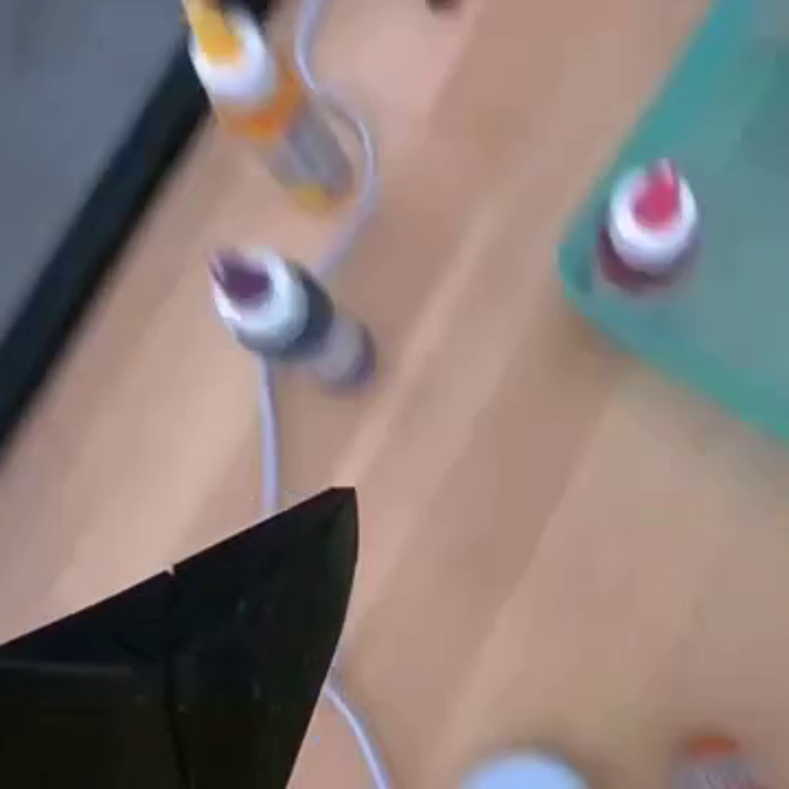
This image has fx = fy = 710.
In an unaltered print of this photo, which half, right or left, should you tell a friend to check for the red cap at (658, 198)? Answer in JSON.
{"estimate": "right"}
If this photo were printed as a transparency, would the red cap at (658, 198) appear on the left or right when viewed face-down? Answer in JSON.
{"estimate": "left"}
